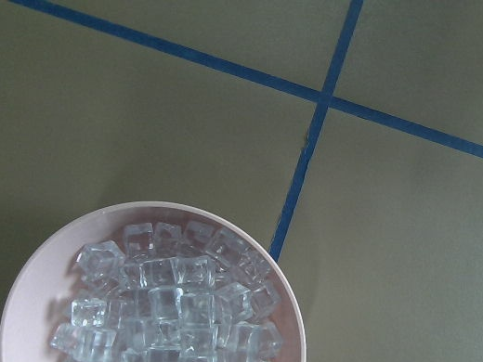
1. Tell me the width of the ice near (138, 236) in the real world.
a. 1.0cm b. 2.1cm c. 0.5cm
b
